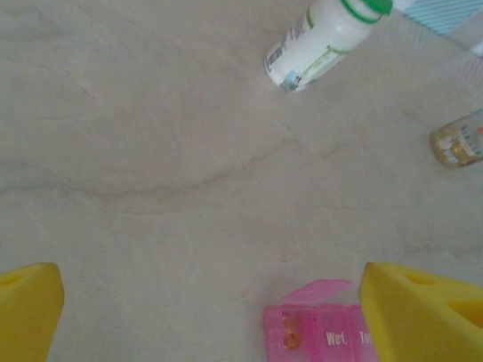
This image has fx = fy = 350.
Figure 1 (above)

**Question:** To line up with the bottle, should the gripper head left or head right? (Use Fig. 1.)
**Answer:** right

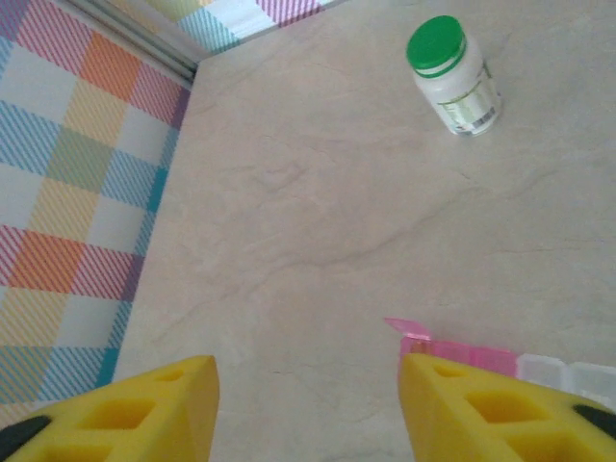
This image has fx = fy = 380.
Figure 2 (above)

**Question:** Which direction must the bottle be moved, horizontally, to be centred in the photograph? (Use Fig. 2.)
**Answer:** left

